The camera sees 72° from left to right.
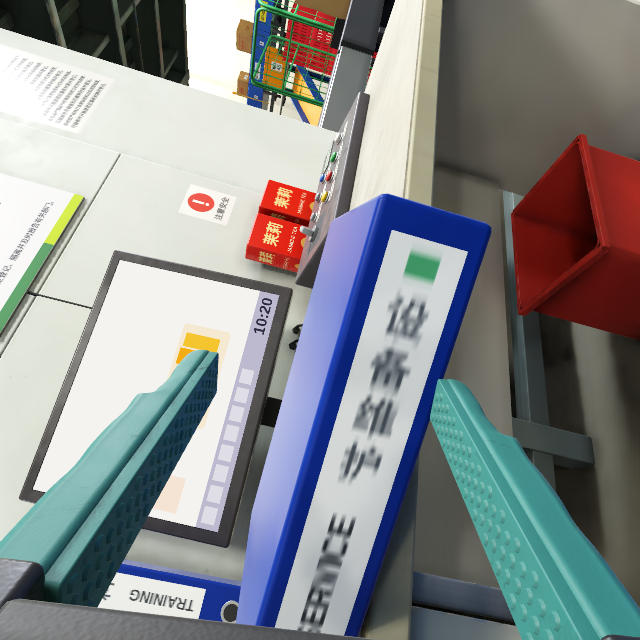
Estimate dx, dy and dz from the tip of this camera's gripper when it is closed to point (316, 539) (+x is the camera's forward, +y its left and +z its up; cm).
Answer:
(5.1, 0.4, -8.3)

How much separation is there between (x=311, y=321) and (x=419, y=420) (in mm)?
158

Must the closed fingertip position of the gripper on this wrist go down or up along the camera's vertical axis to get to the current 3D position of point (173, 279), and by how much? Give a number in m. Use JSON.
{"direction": "up", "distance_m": 0.096}

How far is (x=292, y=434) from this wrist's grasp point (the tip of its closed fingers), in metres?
0.126

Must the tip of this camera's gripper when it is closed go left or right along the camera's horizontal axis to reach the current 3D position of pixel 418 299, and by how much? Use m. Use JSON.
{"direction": "right", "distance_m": 0.042}

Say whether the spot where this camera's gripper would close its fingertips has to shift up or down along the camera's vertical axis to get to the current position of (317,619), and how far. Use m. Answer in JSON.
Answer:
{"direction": "down", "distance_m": 0.128}

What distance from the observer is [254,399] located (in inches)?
28.71

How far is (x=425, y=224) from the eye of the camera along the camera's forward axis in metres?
0.195

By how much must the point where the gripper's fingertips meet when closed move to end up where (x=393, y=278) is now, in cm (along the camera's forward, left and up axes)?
(3.2, -3.1, 4.3)

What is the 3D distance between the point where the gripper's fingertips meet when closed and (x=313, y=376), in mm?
87

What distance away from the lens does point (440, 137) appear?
1.190 m

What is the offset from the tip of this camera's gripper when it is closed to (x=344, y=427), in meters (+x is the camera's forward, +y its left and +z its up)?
(0.042, -0.009, -0.026)

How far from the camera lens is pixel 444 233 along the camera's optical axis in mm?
197

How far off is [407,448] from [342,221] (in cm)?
16.9

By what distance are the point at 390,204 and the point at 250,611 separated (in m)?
0.242

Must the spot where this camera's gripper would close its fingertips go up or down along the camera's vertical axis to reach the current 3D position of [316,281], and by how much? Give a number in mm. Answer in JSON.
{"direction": "up", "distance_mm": 60}

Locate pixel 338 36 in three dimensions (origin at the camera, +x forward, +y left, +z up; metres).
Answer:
(3.520, -0.147, 2.252)

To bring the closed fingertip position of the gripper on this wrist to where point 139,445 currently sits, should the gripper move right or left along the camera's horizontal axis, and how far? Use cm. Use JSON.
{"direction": "left", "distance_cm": 4.4}

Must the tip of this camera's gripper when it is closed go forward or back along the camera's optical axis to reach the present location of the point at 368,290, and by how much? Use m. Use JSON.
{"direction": "forward", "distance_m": 0.032}

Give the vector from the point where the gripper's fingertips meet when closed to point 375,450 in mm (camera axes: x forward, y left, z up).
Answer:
(45, -24, -38)
